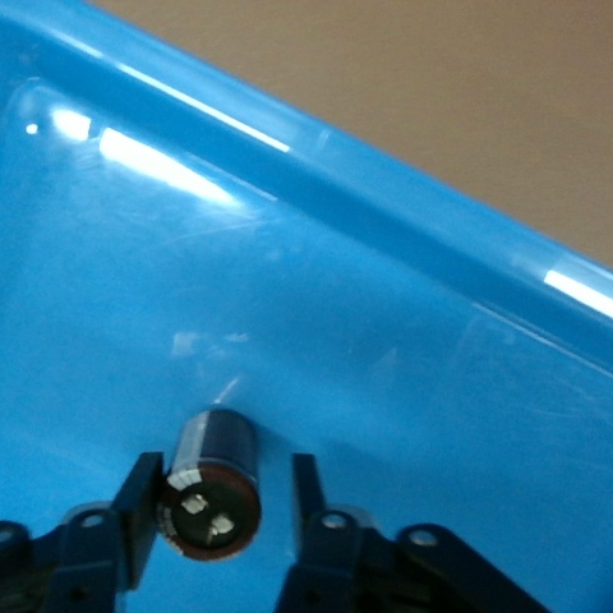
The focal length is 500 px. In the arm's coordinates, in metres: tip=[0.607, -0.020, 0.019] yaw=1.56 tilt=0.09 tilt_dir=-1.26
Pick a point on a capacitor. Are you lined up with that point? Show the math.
Capacitor: at (213, 492)
Where the gripper would land: (225, 499)
Gap right in the image ≈ 0.002 m
Gap up in the image ≈ 0.017 m
Image right, in the arm's axes = (cos(yaw), sin(yaw)) = (cos(1.56), sin(1.56)) = (0.011, 1.000)
Image up, in the arm's axes = (-sin(yaw), cos(yaw)) = (-1.000, 0.011)
Move = gap right × image right + gap up × image up = 0.002 × (0.011, 1.000) + 0.017 × (-1.000, 0.011) = (-0.017, 0.002) m
New position = tip + move = (0.607, -0.020) + (-0.017, 0.002) = (0.590, -0.018) m
Length of the move = √((-0.017)² + 0.002²) = 0.017 m
Lined up (within 0.02 m)? 0.017 < 0.02, so yes
